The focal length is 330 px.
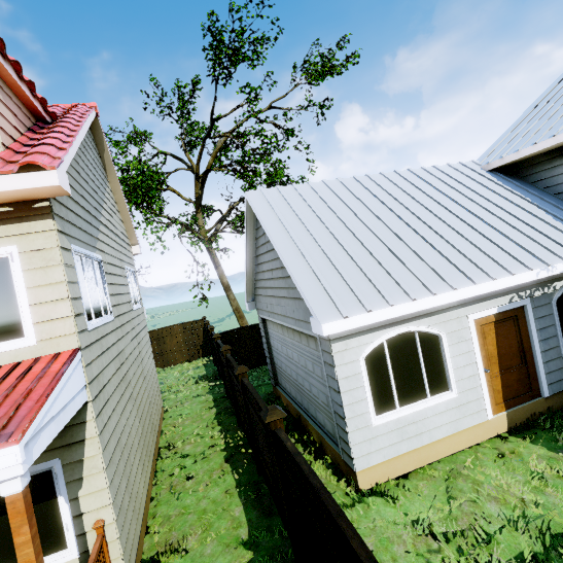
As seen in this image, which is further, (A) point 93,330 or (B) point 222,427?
(B) point 222,427

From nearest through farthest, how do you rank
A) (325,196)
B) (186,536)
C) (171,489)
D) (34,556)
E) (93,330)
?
(34,556) < (93,330) < (186,536) < (171,489) < (325,196)

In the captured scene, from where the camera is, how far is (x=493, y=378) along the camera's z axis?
7.33 metres

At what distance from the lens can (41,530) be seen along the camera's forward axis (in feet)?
14.8

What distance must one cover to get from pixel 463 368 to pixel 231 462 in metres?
5.78

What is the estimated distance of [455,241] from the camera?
25.0ft

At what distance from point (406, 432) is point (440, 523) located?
1.44 metres

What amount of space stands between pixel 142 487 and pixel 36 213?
560 cm

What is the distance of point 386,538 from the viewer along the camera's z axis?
210 inches

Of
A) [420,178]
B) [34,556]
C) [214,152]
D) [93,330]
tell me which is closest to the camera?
[34,556]

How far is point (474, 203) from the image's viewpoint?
29.4 ft

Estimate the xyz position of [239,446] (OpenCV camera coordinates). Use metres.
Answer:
(-1.14, 4.38, 8.89)

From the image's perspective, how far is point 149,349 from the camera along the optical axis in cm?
1176

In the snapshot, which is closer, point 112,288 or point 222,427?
point 112,288

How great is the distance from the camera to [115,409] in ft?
19.2

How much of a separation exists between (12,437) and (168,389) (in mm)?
13212

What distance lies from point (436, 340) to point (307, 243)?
334 centimetres

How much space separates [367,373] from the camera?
6.45 m

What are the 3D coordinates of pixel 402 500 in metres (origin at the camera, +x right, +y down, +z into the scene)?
(2.15, 3.89, 6.06)

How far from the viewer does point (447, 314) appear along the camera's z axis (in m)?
6.94

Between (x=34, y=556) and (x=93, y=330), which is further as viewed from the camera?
(x=93, y=330)

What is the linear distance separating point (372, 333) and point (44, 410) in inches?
205

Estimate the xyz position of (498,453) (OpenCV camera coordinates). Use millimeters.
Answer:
(4279, 3385, 6778)
